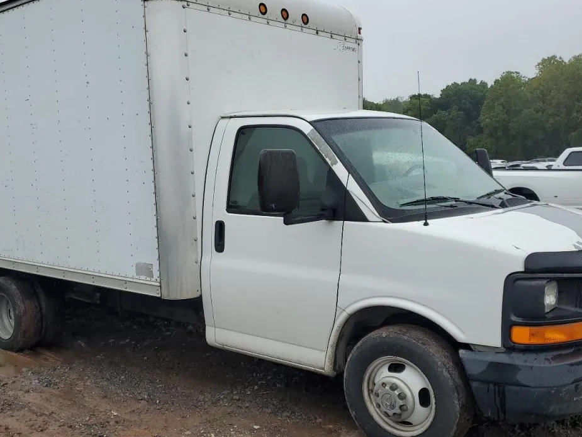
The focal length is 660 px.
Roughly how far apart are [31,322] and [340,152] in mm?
3900

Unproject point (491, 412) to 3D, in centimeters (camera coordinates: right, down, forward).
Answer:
(110, 106, 366)

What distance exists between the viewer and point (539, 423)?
13.7ft

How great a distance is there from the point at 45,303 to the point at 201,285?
251 cm

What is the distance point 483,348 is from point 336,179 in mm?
1352

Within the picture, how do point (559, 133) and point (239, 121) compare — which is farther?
point (559, 133)

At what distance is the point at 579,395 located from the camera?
3551 millimetres

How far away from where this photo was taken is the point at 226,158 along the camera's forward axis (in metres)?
4.73

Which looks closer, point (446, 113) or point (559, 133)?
point (446, 113)

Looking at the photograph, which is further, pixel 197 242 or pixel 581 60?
pixel 581 60

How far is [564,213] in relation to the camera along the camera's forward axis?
4.43 m

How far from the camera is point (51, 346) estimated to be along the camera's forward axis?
6.87m

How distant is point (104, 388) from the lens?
557 cm

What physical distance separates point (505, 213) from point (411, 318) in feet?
2.92

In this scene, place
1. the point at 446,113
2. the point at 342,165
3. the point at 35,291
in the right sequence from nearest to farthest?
the point at 342,165 → the point at 35,291 → the point at 446,113

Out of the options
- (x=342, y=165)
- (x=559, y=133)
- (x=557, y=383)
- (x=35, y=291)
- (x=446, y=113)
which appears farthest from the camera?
(x=559, y=133)

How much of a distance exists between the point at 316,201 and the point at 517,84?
55.0 meters

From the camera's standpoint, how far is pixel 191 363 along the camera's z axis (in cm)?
605

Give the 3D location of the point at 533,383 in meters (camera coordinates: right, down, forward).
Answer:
(1.28, 0.87, 3.52)

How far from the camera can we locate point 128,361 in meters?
6.30

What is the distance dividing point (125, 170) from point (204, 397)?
188cm

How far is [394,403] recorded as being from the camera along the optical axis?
397cm

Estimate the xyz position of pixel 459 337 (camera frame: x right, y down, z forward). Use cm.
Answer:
(94, 66, 372)
